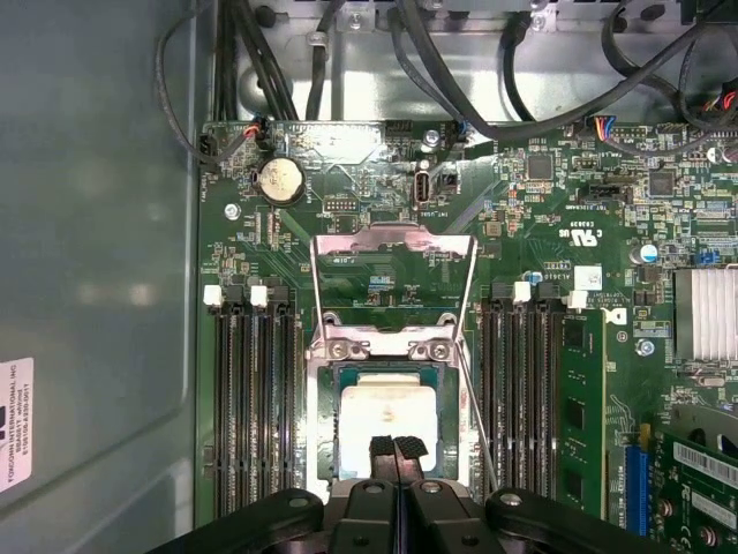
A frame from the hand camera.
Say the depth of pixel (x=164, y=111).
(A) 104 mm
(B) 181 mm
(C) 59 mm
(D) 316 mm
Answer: B
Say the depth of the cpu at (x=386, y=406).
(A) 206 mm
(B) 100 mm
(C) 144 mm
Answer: A
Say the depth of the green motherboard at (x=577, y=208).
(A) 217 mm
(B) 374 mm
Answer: A
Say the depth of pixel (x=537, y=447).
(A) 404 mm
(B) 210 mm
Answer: B
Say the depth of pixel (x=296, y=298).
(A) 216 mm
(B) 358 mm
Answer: A
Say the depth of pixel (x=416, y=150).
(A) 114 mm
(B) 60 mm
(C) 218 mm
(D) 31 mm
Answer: C
